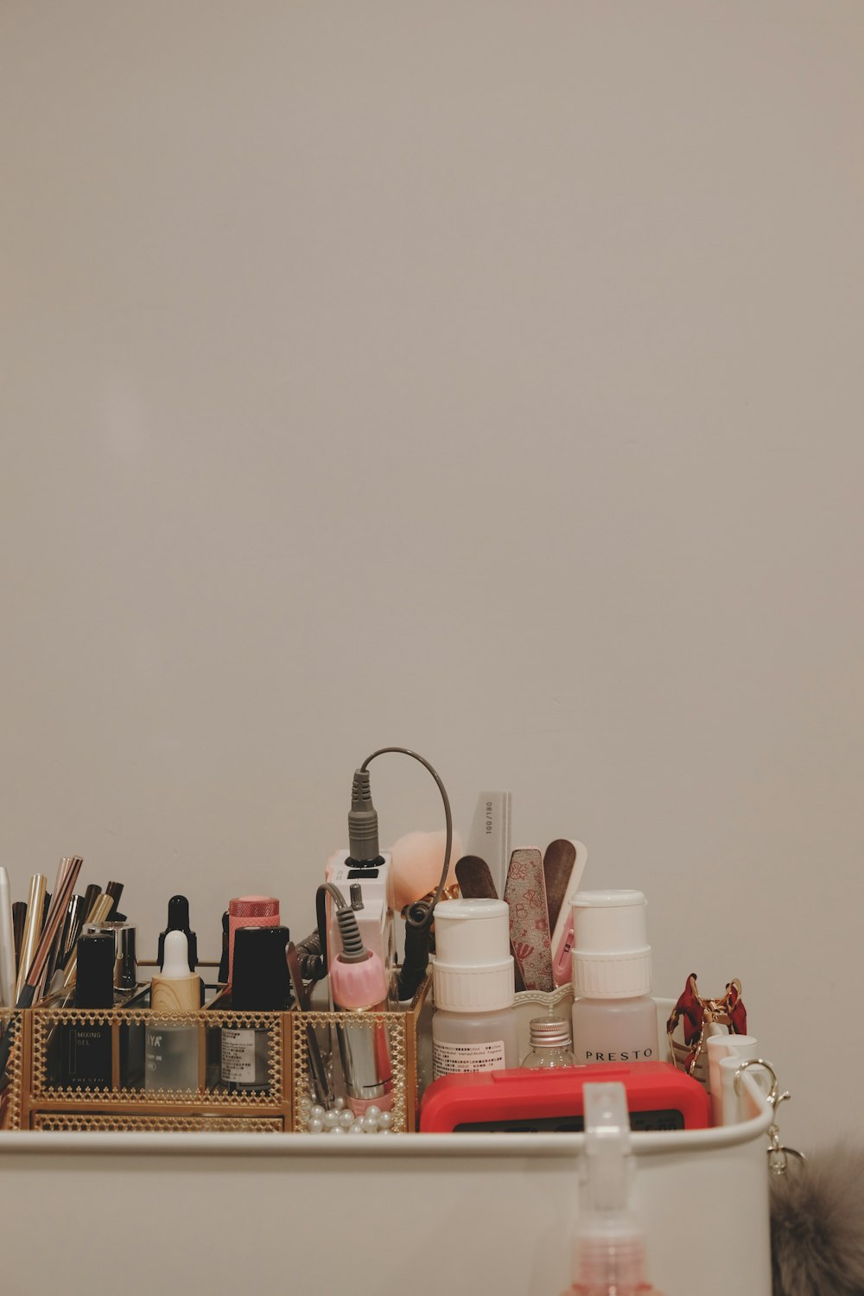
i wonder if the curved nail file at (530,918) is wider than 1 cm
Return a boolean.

True

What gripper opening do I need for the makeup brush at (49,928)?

About 0.9 cm.

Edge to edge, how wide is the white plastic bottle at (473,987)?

About 4.8 cm.

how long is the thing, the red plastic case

About 16.0 cm.

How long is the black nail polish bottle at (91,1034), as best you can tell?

About 9.1 cm.

